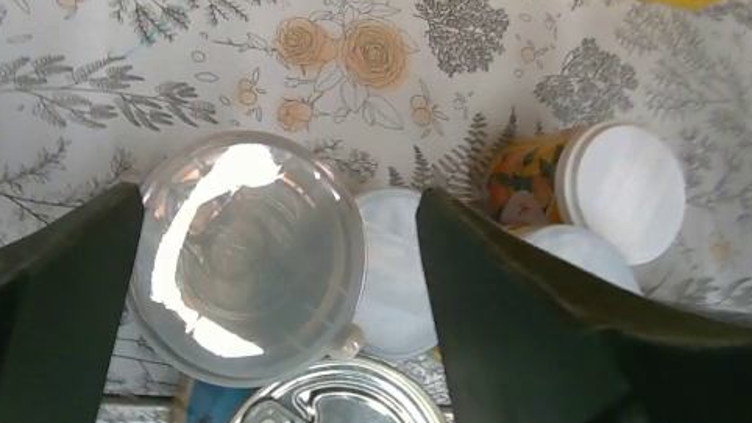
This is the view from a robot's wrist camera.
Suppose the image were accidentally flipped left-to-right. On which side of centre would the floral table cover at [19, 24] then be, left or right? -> right
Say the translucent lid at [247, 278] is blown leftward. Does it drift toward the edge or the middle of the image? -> the edge
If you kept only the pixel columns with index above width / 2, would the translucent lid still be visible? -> no
